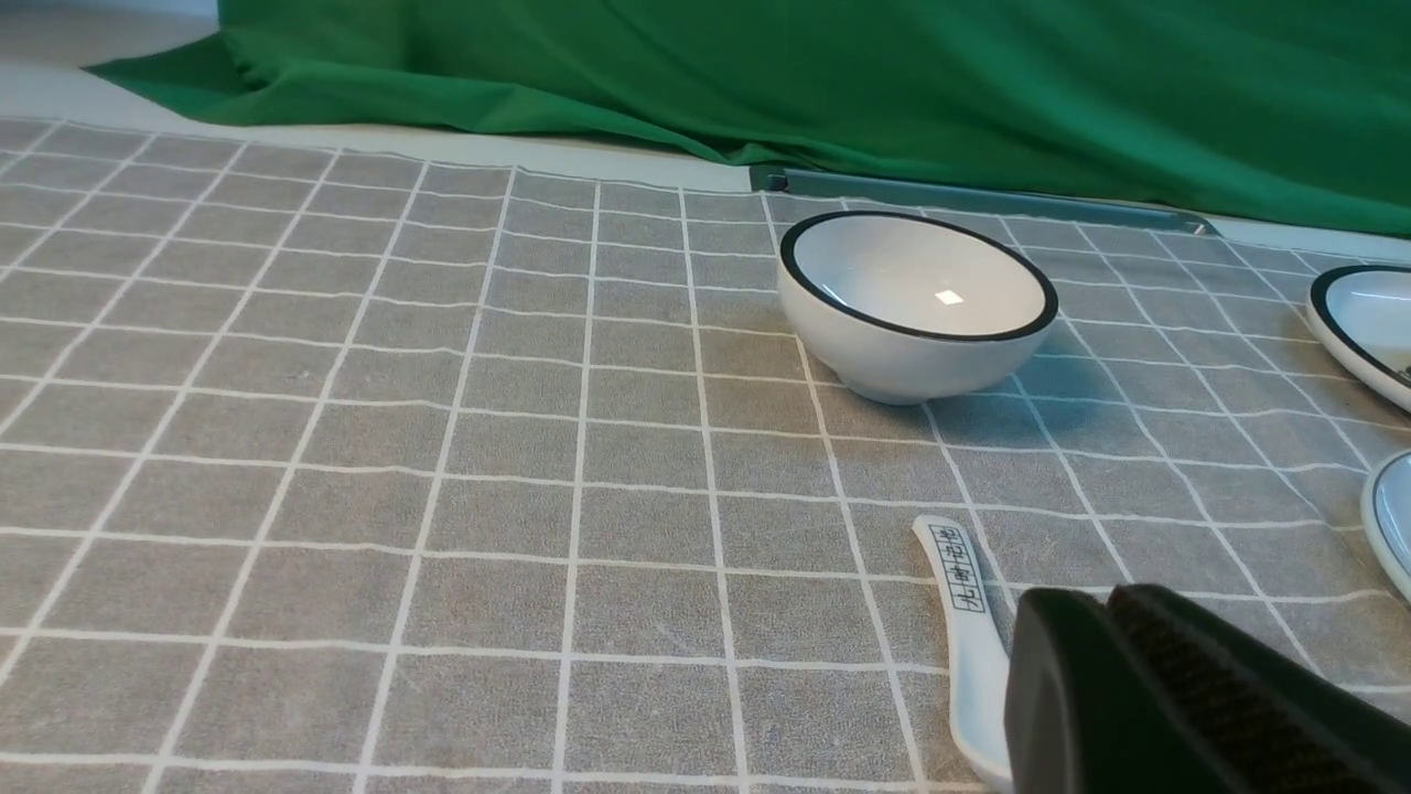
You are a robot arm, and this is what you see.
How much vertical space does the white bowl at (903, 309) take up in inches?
Approximately 2.1 inches.
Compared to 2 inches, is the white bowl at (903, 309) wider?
Yes.
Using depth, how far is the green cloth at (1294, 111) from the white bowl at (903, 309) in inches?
Approximately 14.7 inches.
